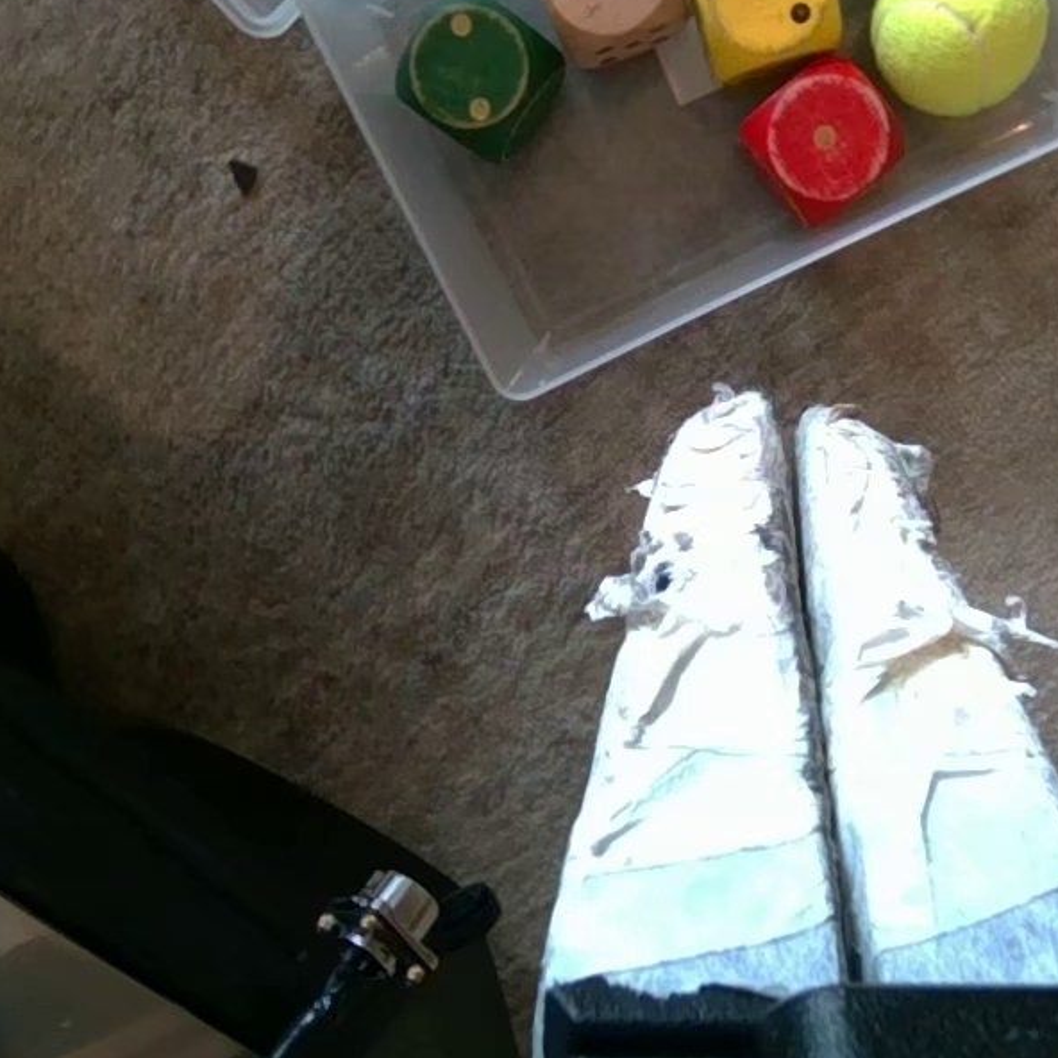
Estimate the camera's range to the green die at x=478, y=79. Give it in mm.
approx. 429 millimetres

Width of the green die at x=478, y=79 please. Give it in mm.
approx. 55 millimetres

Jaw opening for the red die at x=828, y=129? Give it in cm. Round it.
approx. 5 centimetres

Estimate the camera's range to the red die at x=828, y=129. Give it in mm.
approx. 434 millimetres

